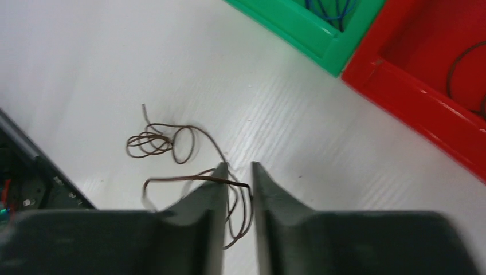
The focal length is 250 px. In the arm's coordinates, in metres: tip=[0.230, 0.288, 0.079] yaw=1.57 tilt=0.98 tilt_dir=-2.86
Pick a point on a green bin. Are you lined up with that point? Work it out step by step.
Green bin: pixel (328, 45)
Spot straight below the gripper: (270, 160)
Error right in the picture ≈ 0.050 m
Error up in the picture ≈ 0.077 m
Picture right, in the arm's axes = (cos(yaw), sin(yaw)) = (cos(1.57), sin(1.57)) = (0.001, 1.000)
Picture up, in the arm's axes = (-sin(yaw), cos(yaw)) = (-1.000, 0.001)
Move = error right × picture right + error up × picture up = 0.050 × (0.001, 1.000) + 0.077 × (-1.000, 0.001) = (-0.077, 0.050) m
New position = tip + move = (0.230, 0.288) + (-0.077, 0.050) = (0.153, 0.338) m
Distance to move = √((-0.077)² + 0.050²) = 0.092 m
Lined up (within 0.02 m)? 0.092 ≥ 0.02, so no
